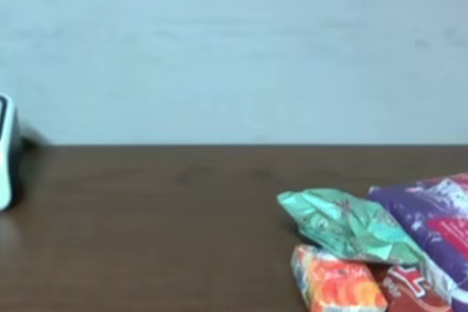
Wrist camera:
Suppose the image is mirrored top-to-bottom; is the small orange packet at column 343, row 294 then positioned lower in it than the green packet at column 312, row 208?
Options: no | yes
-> no
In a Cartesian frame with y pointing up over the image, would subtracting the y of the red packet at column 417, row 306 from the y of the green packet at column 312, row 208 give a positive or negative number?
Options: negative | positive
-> positive
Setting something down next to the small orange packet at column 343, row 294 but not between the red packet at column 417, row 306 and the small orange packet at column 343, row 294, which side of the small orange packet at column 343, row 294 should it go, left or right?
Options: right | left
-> left
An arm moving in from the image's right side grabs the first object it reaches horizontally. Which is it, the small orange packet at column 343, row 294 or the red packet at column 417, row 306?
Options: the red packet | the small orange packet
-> the red packet
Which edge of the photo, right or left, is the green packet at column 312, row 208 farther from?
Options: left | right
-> left
